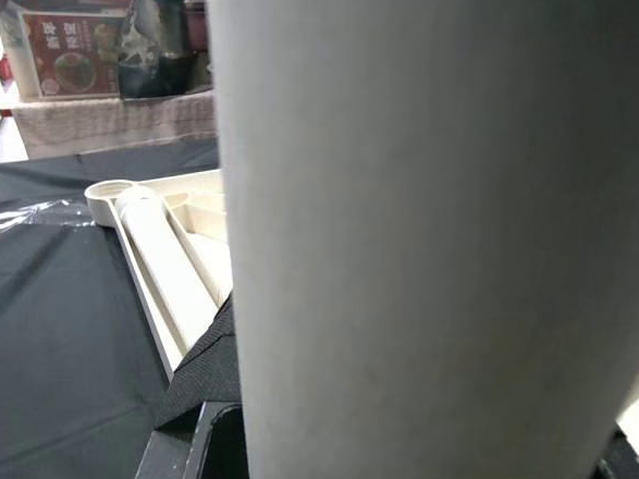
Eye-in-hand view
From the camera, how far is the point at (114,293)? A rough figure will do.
roughly 16 in
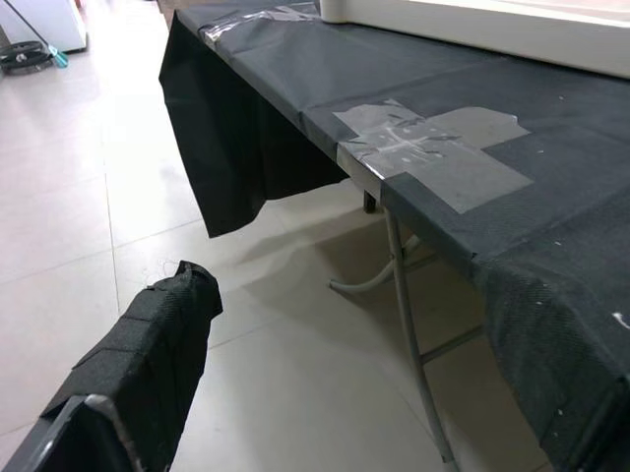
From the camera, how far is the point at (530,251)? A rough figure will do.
roughly 7 in
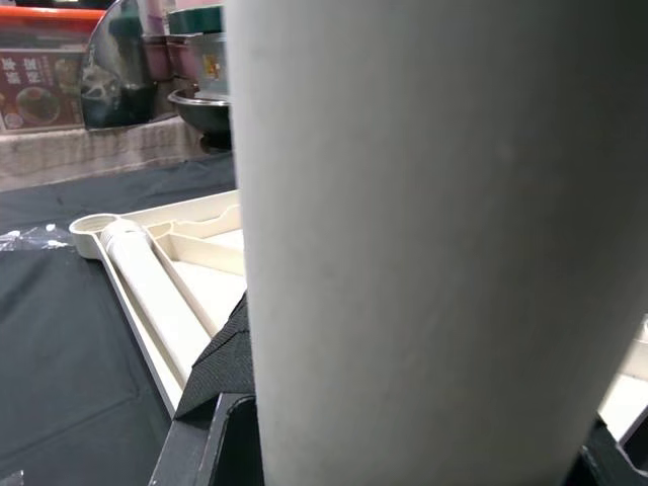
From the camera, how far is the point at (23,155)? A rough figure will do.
roughly 41 in
